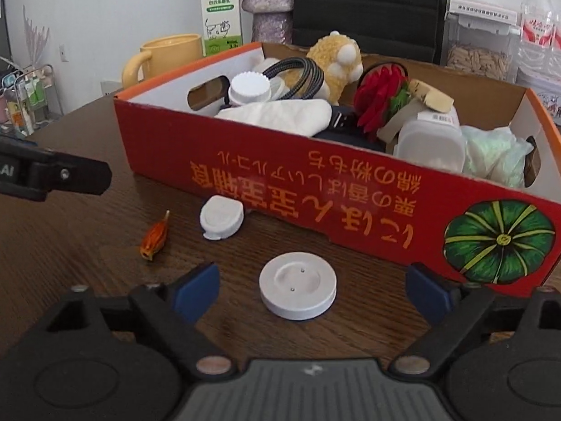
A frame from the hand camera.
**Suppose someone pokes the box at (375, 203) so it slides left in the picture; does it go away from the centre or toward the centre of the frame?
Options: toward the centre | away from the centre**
toward the centre

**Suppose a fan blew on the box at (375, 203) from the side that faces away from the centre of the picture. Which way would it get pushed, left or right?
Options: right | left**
left

